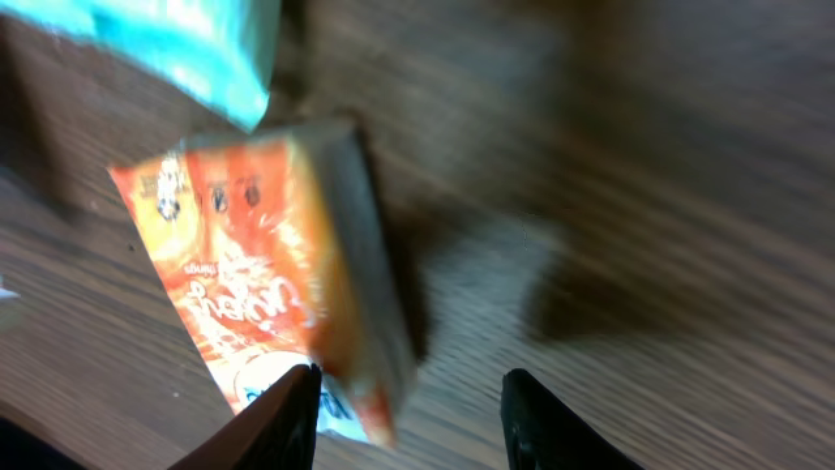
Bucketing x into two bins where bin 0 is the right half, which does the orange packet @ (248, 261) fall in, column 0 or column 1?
column 1

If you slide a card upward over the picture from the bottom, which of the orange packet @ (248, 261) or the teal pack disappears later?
the teal pack

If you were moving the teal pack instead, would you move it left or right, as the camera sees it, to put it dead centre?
right

